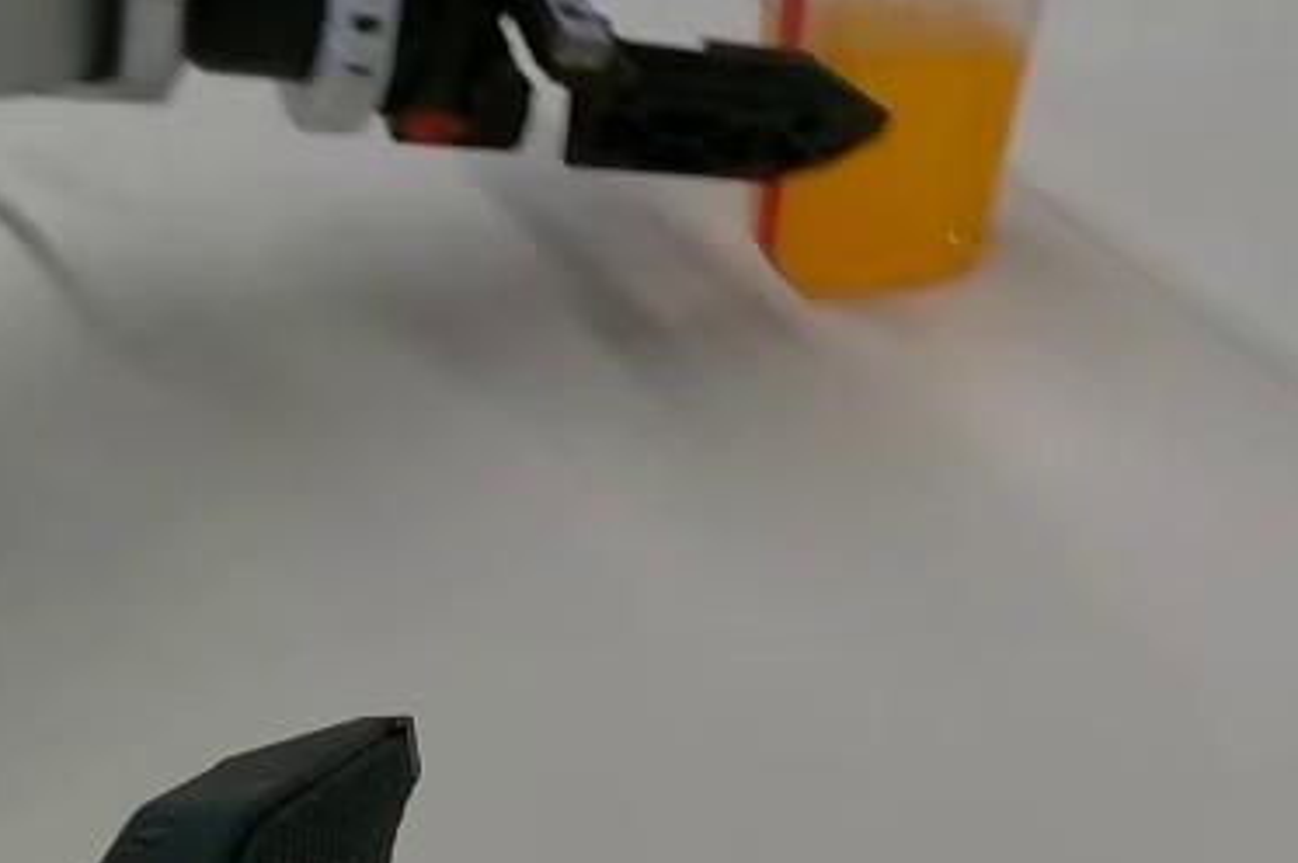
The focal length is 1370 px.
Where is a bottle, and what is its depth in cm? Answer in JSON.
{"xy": [906, 40], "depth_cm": 30.4}
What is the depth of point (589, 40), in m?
0.256
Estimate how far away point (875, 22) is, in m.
0.299
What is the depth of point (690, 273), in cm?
34.2
